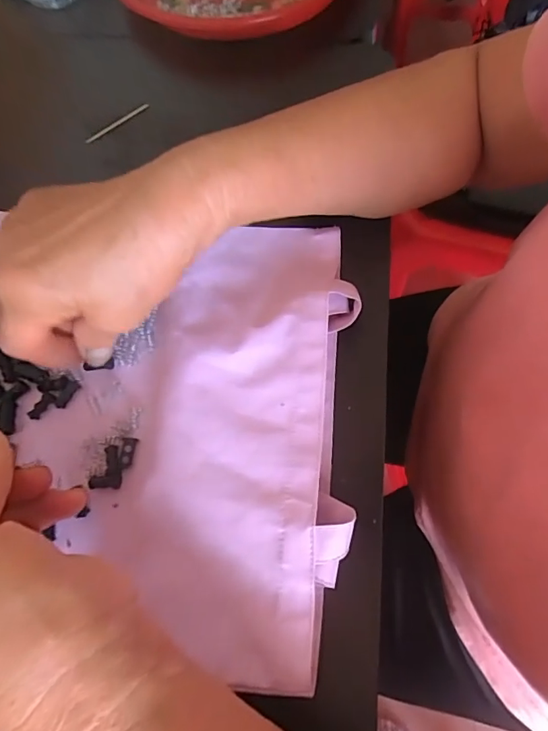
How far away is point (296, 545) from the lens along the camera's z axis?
0.782 ft

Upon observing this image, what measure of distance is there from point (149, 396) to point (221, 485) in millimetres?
75

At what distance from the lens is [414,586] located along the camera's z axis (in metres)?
0.458

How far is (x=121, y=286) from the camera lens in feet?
0.753

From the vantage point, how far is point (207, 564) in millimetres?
252

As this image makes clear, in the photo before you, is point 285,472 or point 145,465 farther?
point 145,465

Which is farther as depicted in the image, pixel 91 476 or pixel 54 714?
pixel 91 476

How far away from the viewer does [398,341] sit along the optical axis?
0.531 meters

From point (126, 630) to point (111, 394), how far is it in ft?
0.469

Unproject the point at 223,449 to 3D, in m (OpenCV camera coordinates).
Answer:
(-0.024, 0.043, 0.265)

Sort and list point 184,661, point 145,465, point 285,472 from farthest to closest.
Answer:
point 145,465 > point 285,472 > point 184,661

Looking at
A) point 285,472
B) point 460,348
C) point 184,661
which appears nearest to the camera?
point 184,661

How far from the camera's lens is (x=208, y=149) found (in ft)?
0.771

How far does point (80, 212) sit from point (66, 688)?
7.16 inches

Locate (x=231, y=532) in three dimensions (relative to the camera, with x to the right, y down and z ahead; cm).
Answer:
(-1.8, 8.0, 25.0)

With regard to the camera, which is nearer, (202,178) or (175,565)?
(202,178)

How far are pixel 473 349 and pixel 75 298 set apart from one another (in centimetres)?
22.9

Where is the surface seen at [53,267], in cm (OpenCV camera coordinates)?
(-9.3, -4.5, 21.9)

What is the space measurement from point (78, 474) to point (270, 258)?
0.552ft

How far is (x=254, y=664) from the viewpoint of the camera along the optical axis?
0.238 meters

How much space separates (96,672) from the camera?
0.180 m

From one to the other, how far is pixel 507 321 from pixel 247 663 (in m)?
0.216

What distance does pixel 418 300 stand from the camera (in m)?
0.517
